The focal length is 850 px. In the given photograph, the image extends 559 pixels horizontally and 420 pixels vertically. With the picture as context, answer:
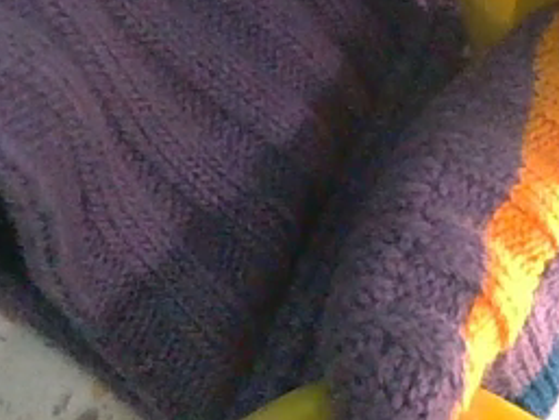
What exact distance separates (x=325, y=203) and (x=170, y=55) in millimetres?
26

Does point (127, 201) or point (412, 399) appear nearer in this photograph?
point (412, 399)

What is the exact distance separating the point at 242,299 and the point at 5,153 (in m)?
0.031

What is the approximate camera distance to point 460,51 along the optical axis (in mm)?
117

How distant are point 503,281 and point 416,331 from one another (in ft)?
0.042

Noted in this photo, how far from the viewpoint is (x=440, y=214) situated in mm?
84

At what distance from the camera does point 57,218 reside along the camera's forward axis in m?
0.089

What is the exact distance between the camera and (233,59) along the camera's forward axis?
0.332 feet

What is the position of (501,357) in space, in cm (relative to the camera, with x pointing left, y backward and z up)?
(-2.3, -8.8, -1.5)

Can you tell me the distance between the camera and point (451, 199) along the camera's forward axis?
0.281 ft

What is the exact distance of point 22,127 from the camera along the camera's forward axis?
0.086 meters

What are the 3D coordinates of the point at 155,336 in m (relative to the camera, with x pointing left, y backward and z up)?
(0.013, -0.098, -0.014)

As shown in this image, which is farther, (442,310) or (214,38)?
(214,38)

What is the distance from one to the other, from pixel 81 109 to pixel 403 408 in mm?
45

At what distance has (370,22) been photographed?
11.2 centimetres

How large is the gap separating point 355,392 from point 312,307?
2.7 centimetres

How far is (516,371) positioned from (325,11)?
5.0 cm

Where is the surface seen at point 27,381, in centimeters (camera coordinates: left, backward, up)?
(2.8, -10.0, -1.9)

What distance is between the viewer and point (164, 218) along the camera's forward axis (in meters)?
0.097

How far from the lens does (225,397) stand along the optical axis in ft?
0.327
